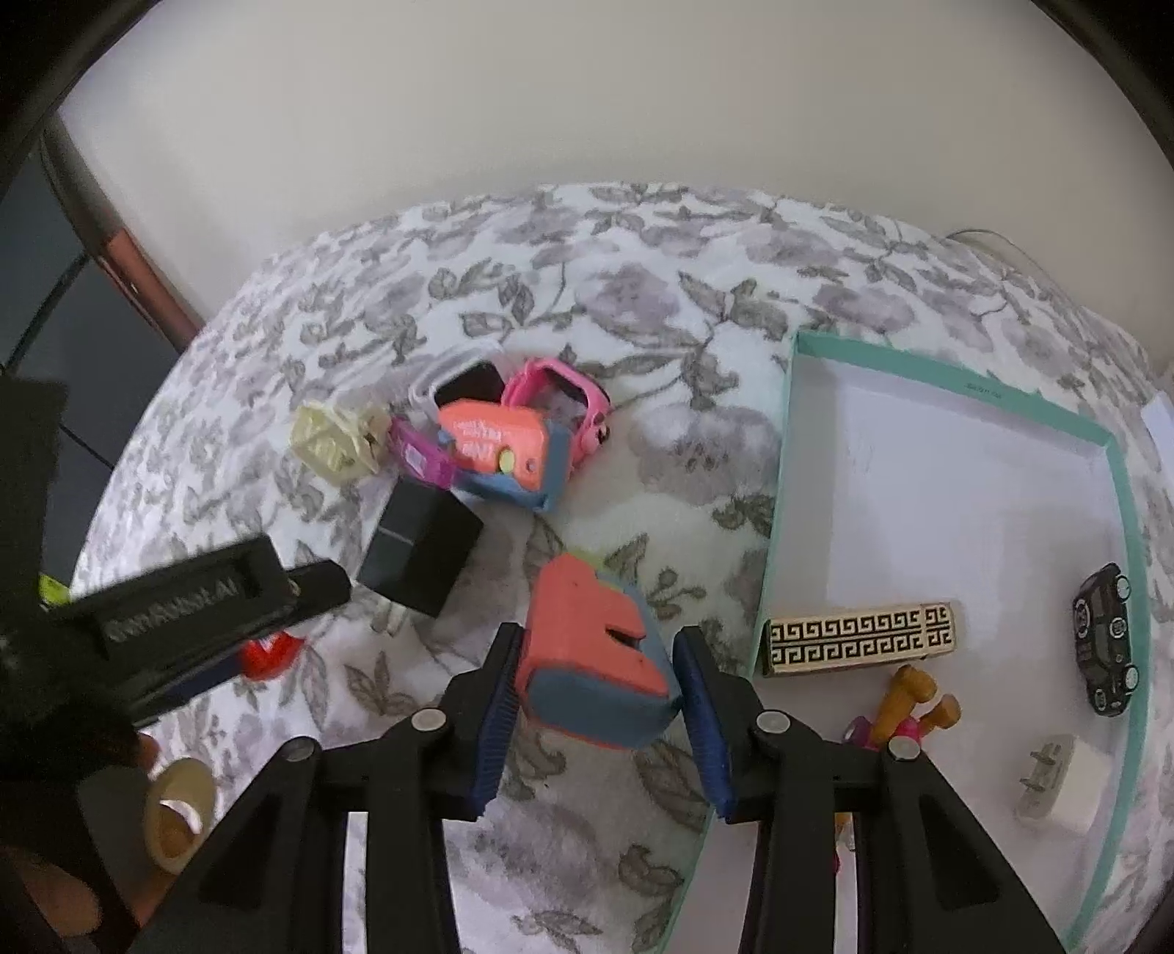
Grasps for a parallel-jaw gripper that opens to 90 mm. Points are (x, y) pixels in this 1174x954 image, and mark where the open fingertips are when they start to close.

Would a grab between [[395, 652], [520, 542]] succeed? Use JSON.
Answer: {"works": false, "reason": "slips"}

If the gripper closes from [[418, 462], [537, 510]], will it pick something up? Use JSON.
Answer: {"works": false, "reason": "slips"}

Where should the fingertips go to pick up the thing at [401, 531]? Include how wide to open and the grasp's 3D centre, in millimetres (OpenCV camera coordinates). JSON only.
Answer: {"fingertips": [[376, 617], [497, 512]], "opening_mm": 75, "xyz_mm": [-72, 22, 193]}

